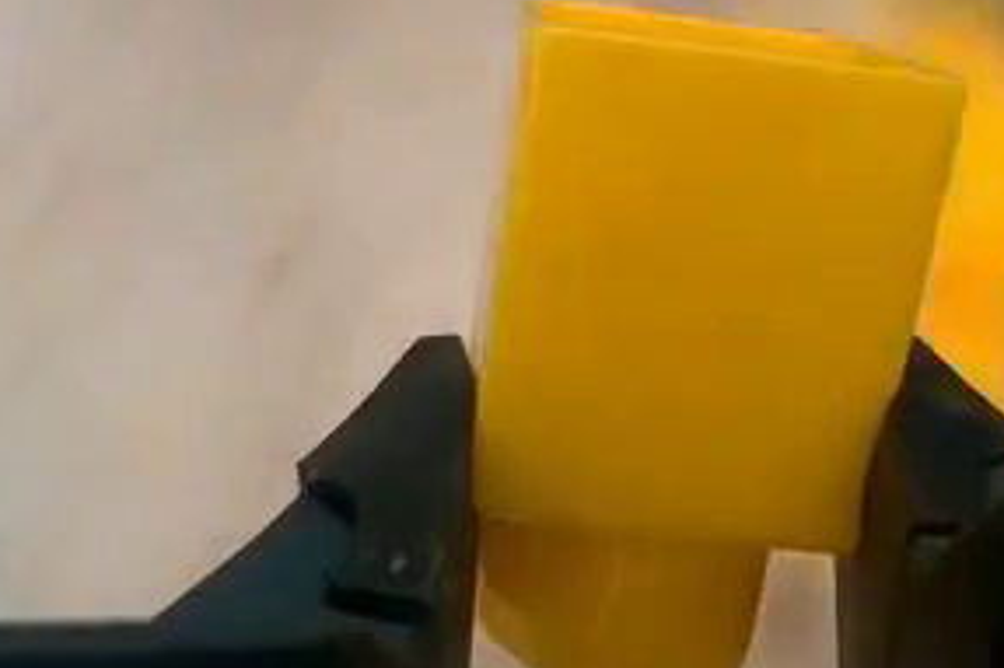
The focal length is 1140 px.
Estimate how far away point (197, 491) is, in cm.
29.8
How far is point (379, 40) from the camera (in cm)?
35.8
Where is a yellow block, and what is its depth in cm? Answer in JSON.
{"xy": [729, 169], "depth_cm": 8.4}
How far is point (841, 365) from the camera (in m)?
0.086
